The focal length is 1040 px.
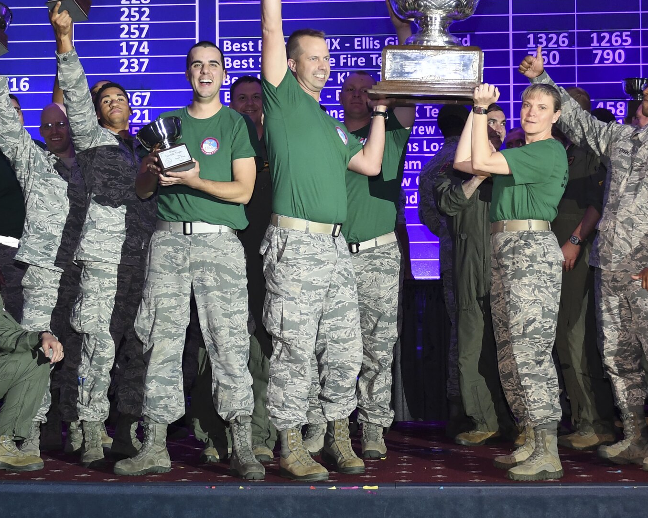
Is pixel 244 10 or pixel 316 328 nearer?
pixel 316 328

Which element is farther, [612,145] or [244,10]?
[244,10]

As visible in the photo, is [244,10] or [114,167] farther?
[244,10]

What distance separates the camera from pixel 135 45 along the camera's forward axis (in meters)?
6.79

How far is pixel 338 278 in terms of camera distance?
13.3 ft

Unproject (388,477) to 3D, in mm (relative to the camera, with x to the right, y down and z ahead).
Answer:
(244, 826, 3971)

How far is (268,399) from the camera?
399 cm

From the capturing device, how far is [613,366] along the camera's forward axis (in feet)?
14.4

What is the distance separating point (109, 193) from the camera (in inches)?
174

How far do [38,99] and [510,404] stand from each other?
393 centimetres

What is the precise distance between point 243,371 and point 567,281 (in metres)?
1.74

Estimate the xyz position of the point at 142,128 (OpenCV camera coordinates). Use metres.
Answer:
(-0.68, -0.49, 3.89)

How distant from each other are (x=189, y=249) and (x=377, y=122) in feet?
3.01

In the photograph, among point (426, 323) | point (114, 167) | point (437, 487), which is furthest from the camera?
point (426, 323)

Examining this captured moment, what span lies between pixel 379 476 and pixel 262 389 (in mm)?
790

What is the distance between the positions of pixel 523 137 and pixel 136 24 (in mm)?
2929

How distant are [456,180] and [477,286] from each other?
0.53 meters

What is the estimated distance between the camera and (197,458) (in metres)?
4.45

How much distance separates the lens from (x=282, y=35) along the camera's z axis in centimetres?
380

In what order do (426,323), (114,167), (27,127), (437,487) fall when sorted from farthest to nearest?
(27,127)
(426,323)
(114,167)
(437,487)

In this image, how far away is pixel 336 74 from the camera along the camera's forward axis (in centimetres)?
676

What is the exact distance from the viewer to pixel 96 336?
4.29 m

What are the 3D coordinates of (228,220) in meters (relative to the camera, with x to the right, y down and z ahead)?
(-0.37, -0.15, 4.07)
